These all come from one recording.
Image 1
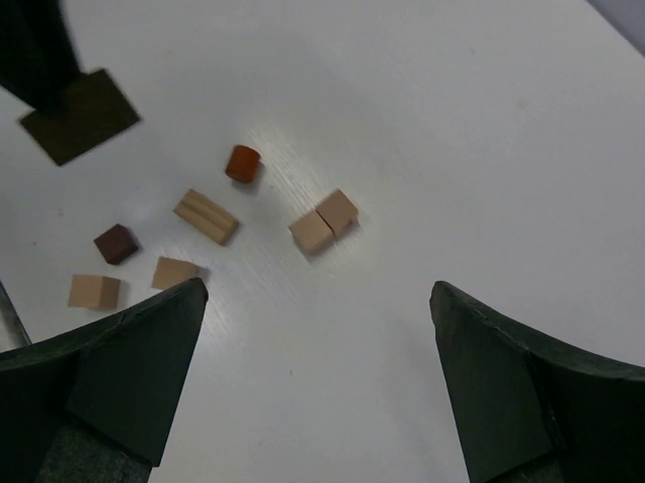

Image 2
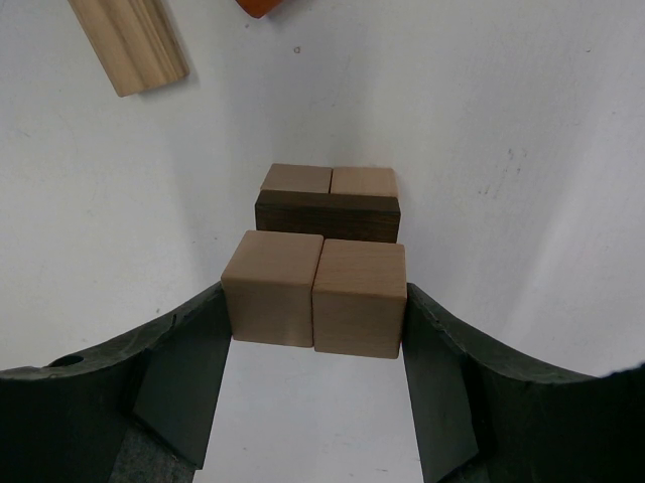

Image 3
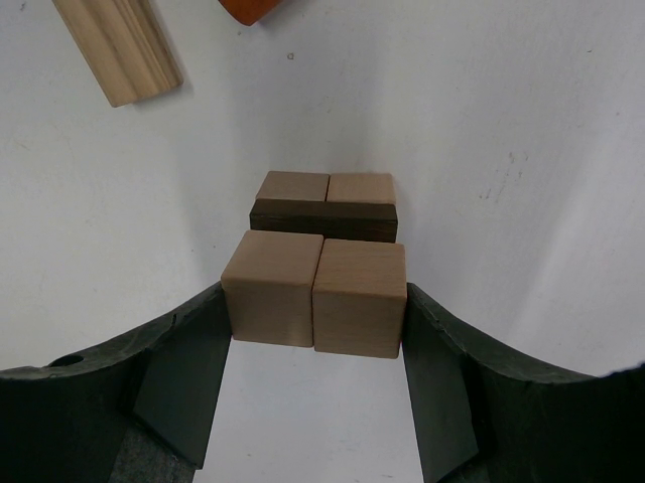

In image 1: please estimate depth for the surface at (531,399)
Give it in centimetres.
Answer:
7.4 cm.
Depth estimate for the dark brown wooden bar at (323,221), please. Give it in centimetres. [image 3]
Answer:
15.9 cm.
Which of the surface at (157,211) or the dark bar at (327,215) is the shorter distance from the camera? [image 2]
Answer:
The dark bar at (327,215).
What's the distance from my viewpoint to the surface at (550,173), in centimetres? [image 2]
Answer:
19.3 cm.
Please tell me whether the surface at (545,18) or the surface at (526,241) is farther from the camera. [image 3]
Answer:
The surface at (526,241).
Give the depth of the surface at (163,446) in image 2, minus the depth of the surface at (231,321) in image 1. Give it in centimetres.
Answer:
-29.6 cm.
